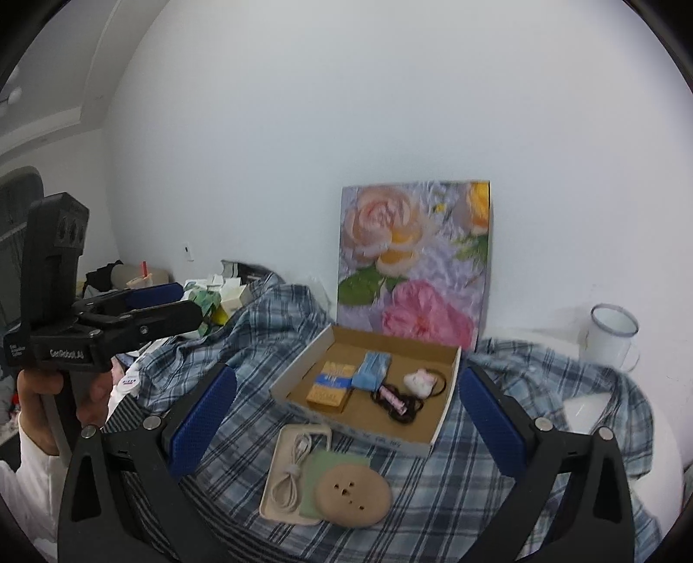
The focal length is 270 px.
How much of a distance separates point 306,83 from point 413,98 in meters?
0.271

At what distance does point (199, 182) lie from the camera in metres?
0.827

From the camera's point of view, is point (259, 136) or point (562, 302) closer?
point (562, 302)

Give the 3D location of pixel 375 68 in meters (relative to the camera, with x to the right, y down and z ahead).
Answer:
(0.060, -0.455, 0.406)

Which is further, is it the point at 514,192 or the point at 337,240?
the point at 337,240

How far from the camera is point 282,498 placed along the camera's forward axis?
0.754 feet

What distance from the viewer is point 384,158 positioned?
486 mm

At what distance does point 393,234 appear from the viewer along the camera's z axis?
1.563ft

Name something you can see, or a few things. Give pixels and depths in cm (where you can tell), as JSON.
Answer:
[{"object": "white plush hair tie", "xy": [420, 381]}, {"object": "open cardboard box", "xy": [446, 390]}, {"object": "pink band", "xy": [396, 401]}, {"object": "white enamel mug", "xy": [613, 342]}, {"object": "tan round cushion", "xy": [353, 496], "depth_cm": 20.9}, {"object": "light blue packet", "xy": [373, 370], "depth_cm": 38.3}]

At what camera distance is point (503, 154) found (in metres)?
0.368

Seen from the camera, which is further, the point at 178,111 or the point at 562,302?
the point at 178,111

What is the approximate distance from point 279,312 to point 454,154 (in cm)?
48.0

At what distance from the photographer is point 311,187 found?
59.9 centimetres

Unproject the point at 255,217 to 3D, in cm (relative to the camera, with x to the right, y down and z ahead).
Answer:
(-26.7, -21.2, 73.4)

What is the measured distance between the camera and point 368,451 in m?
0.289

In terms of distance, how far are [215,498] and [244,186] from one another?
0.760 metres

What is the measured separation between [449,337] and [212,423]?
0.426 meters

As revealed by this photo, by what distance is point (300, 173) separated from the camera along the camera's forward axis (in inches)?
23.58
